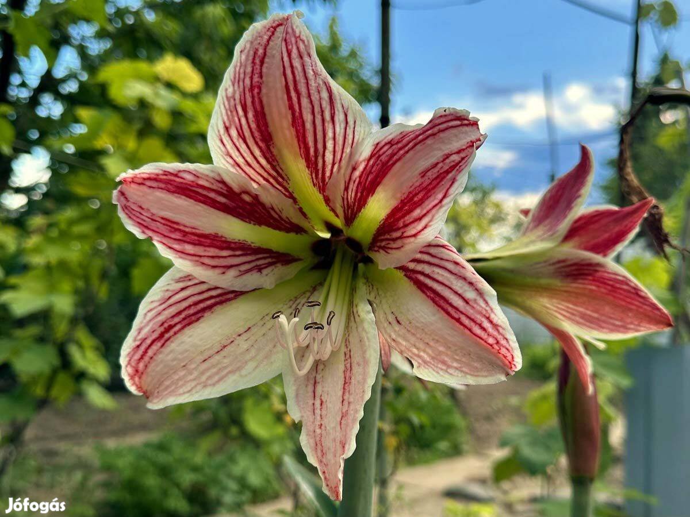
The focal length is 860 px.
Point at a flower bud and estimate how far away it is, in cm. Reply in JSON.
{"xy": [578, 421], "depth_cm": 38.7}
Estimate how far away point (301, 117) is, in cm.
32.3
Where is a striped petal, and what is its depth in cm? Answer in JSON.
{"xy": [337, 396], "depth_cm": 31.8}
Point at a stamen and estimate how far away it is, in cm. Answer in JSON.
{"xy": [320, 317], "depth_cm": 33.9}
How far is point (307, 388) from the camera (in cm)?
32.6
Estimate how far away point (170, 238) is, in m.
0.33
